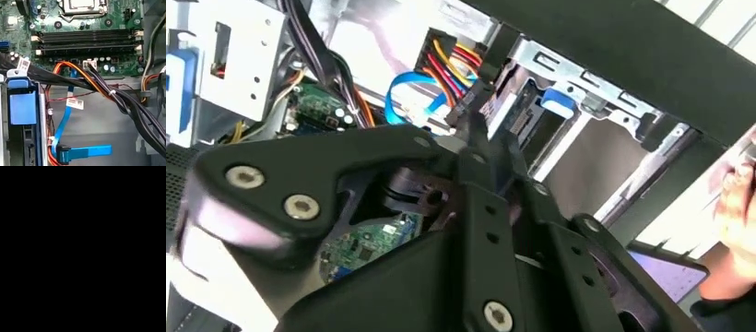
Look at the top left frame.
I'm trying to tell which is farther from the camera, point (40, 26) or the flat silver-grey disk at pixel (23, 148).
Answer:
point (40, 26)
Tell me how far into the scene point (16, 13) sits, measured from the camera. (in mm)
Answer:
346 millimetres
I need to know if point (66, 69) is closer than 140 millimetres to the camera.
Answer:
no
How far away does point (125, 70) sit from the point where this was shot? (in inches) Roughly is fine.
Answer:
14 inches
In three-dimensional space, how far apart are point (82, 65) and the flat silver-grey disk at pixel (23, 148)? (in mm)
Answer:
163 millimetres
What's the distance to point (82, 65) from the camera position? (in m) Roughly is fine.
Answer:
0.33 metres
